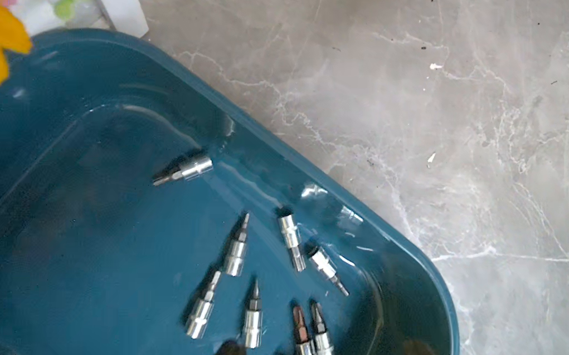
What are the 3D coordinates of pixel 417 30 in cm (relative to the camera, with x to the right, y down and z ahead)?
(10.4, -10.7, 27.5)

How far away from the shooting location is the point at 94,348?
8.37 inches

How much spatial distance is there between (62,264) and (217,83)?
0.421ft

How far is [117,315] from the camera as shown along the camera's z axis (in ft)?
0.71

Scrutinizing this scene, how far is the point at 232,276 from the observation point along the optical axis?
228 mm

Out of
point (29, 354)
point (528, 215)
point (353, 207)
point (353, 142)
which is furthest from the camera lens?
point (528, 215)

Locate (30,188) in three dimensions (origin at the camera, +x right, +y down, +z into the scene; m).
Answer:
(-0.134, 0.005, 0.213)

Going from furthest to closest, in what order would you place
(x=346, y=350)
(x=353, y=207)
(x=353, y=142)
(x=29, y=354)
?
(x=353, y=142), (x=346, y=350), (x=29, y=354), (x=353, y=207)

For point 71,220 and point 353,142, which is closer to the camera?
point 71,220

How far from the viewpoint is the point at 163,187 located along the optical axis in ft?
0.74

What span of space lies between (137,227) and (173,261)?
0.090ft

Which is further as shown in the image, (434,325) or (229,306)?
(229,306)

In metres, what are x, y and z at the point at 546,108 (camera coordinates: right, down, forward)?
(0.220, -0.054, 0.290)

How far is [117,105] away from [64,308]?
0.346 ft

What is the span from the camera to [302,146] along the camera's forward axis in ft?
0.82

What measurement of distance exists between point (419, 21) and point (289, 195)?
169 mm

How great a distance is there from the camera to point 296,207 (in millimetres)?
232

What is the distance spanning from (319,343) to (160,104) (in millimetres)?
161

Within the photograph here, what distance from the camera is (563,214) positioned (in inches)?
11.10

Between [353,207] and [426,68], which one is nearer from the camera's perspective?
[353,207]

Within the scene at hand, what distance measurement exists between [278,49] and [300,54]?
0.01m

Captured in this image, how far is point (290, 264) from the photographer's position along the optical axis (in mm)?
235

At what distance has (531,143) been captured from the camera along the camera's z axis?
0.28 m
